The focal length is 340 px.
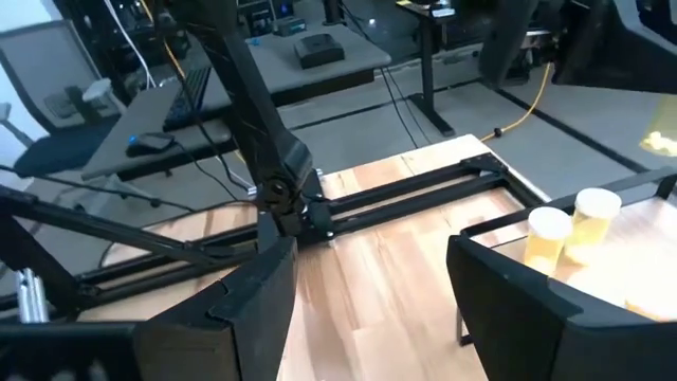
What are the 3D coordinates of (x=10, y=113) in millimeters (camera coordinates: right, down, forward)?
(-1983, -453, 2012)

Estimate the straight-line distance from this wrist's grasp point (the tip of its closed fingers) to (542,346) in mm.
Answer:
53

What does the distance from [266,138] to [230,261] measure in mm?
222

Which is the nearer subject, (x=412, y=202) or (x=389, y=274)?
(x=389, y=274)

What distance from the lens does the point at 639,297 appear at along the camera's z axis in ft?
0.615

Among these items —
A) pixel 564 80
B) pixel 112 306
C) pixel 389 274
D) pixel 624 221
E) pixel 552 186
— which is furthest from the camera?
pixel 552 186

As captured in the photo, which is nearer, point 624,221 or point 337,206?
point 624,221

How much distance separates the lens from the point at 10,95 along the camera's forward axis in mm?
2048

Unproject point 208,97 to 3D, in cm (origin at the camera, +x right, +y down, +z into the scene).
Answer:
(-32.8, -22.2, 81.9)

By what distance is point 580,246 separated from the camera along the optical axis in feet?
0.938

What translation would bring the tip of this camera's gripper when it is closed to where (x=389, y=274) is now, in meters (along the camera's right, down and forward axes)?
(0.052, 0.101, 0.379)

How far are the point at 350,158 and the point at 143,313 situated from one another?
1.928 metres

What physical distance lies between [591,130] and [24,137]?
348.7 cm

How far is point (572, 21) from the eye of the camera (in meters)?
0.243

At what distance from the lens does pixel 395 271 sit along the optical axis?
0.492 metres

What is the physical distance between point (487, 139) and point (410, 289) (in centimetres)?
204.2

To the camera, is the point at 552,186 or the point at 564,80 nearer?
the point at 564,80

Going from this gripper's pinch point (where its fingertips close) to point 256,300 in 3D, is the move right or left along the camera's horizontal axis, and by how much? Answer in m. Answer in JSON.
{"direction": "left", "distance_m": 0.028}

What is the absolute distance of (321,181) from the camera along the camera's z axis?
0.698 meters

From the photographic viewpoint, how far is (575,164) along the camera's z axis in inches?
75.10

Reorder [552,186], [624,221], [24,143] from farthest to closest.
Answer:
[24,143]
[552,186]
[624,221]

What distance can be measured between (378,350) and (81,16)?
11.291ft

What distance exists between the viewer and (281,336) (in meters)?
0.087

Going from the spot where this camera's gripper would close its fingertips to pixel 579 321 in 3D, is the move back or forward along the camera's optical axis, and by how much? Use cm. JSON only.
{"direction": "back", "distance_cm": 5.1}

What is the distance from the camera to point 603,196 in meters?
0.252

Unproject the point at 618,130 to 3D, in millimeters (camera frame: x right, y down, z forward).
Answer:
(1668, -367, 2085)

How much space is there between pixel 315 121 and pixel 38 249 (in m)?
2.550
